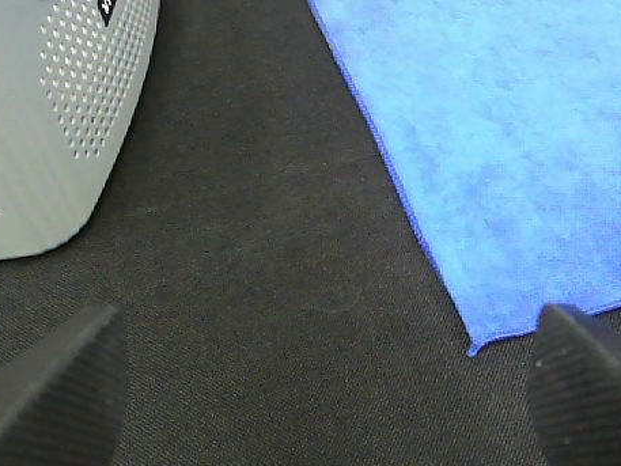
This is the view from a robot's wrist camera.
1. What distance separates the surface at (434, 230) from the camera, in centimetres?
44.4 cm from the camera.
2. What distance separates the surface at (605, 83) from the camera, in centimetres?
51.7 cm from the camera.
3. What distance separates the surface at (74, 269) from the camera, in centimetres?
44.4 cm from the camera.
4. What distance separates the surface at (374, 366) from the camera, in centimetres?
39.1 cm from the camera.
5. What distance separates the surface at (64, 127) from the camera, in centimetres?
40.6 cm from the camera.
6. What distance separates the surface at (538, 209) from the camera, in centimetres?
44.9 cm from the camera.
